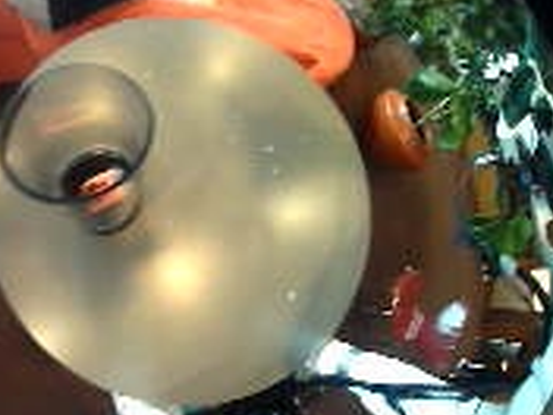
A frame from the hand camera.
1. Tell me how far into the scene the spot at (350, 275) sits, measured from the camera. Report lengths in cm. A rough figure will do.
61 cm
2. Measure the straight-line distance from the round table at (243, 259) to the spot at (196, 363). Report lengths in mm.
215 mm
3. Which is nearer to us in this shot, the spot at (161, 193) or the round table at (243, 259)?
the spot at (161, 193)
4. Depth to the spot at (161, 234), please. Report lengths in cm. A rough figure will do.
36 cm
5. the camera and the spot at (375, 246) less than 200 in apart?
yes
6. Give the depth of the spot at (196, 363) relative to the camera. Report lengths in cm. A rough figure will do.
35 cm
